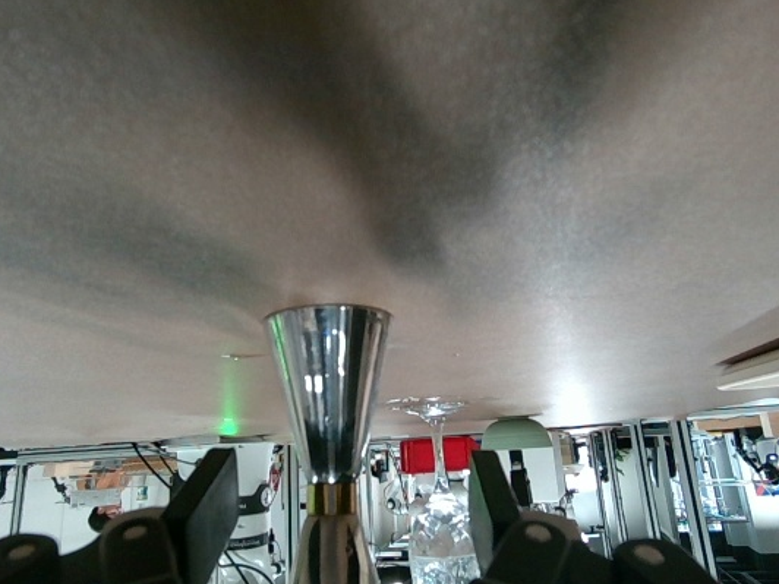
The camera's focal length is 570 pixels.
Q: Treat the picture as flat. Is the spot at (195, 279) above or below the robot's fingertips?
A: above
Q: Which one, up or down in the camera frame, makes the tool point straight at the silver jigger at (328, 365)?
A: up
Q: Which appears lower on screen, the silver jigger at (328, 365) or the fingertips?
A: the fingertips
